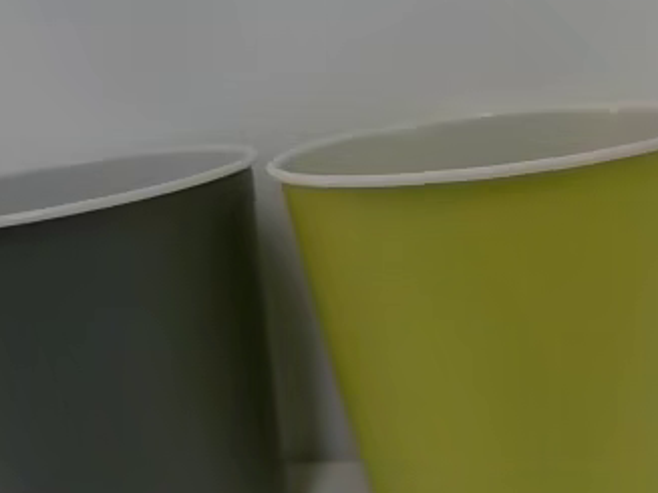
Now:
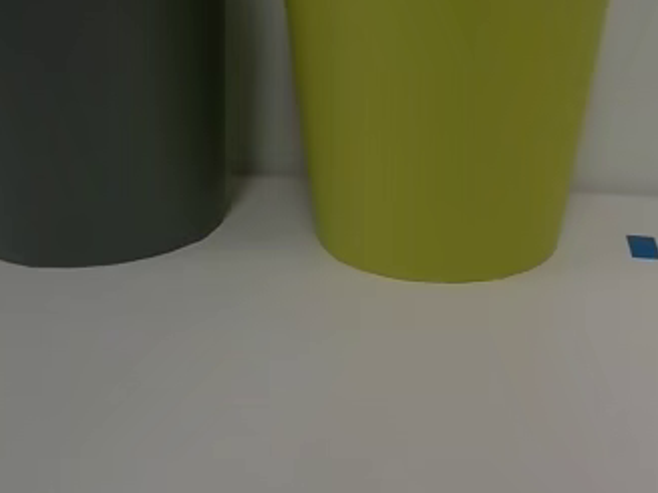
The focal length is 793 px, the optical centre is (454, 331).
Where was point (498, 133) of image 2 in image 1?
[578, 475]
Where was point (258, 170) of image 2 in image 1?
[328, 456]
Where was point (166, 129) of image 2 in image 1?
[212, 486]
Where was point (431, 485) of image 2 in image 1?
out of view
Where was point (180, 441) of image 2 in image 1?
out of view
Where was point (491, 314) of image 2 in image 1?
out of view
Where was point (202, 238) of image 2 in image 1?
out of view
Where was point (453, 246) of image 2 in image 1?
out of view
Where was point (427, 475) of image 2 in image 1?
out of view
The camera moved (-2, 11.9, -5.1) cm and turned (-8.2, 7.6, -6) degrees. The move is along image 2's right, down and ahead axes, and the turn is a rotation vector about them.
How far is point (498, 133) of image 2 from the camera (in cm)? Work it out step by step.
In image 1: (578, 475)
Lens distortion: small
Without the rotation = (578, 475) rotated by (8.2, -7.6, 6) degrees = (461, 365)
Shift in y = 365 - 133 = 232 px
Pixels from centre = 365 - 331 = 34 px
Depth = (focal length * move down - pixels from centre * move ahead) / shift = (793 * 11.9 - 34 * (-5.1)) / 232 = (9436.7 - (-173.4)) / 232 = 9610.1 / 232 = 41.4 cm
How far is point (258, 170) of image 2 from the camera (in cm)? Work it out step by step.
In image 1: (328, 456)
Lens distortion: small
Without the rotation = (328, 456) rotated by (8.2, -7.6, 6) degrees = (212, 324)
Shift in y = 324 - 170 = 154 px
Pixels from centre = 324 - 331 = -7 px
Depth = (focal length * move down - pixels from centre * move ahead) / shift = (793 * 11.9 - (-7) * (-5.1)) / 154 = (9436.7 - 35.7) / 154 = 9401 / 154 = 61.0 cm
